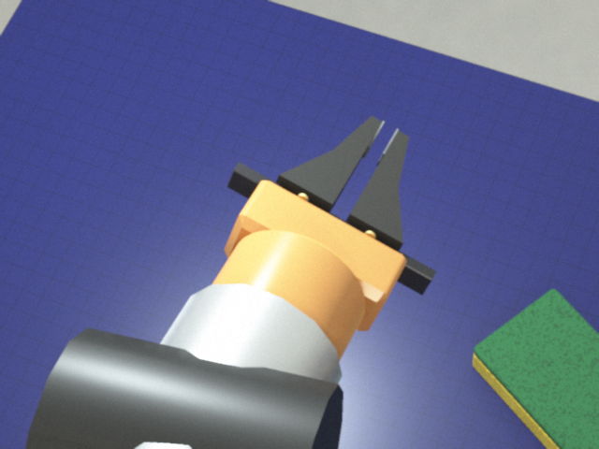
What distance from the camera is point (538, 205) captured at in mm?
948

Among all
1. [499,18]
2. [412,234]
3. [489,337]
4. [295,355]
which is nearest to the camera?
[295,355]

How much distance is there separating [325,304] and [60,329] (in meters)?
0.35

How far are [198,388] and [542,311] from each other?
37.7cm

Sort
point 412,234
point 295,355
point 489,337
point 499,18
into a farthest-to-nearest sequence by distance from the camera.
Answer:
1. point 499,18
2. point 412,234
3. point 489,337
4. point 295,355

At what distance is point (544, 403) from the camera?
859 mm

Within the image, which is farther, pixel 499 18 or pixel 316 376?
pixel 499 18

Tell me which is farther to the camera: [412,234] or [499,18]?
[499,18]

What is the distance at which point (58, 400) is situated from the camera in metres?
0.55

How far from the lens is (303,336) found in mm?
595

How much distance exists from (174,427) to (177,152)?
0.46 m

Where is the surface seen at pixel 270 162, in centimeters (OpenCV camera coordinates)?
(-1.9, -4.0, 97.4)

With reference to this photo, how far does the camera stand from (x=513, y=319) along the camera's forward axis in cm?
88.5

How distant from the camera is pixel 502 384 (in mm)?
871

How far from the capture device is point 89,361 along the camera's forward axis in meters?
0.56

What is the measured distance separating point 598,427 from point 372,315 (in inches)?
9.95

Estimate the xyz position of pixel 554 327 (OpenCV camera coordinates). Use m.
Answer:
(0.150, 0.061, 0.881)

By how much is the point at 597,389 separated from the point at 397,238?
9.81 inches

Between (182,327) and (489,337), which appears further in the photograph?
(489,337)

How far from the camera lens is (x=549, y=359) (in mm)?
871

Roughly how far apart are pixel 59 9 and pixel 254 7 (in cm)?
13.6

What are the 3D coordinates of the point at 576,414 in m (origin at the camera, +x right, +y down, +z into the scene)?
(0.157, 0.108, 0.855)

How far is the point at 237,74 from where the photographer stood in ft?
3.31
